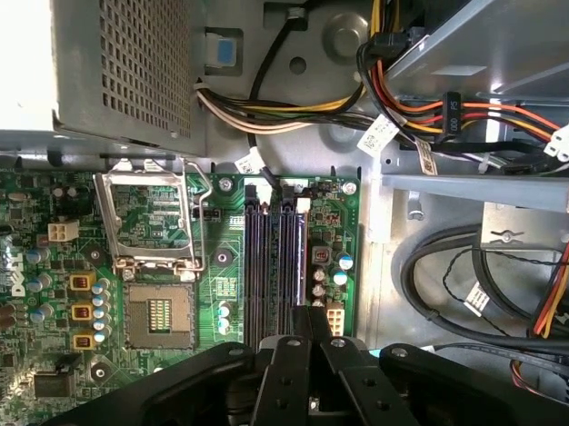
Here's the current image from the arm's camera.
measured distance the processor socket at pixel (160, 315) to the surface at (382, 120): 16.8 centimeters.
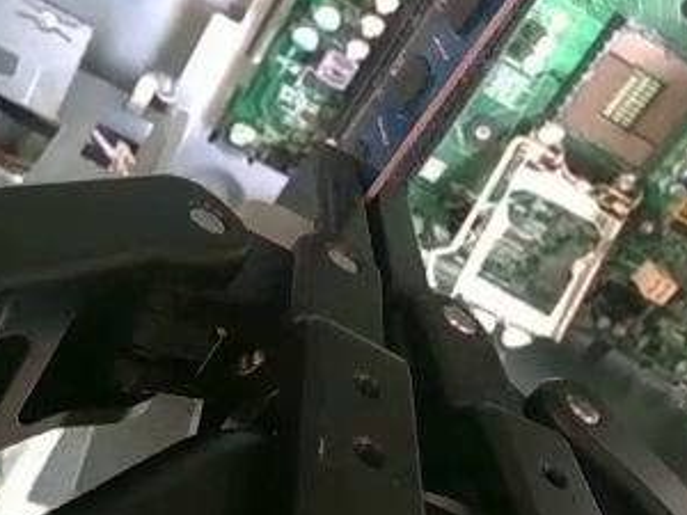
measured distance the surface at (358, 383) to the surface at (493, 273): 25.5 centimeters.
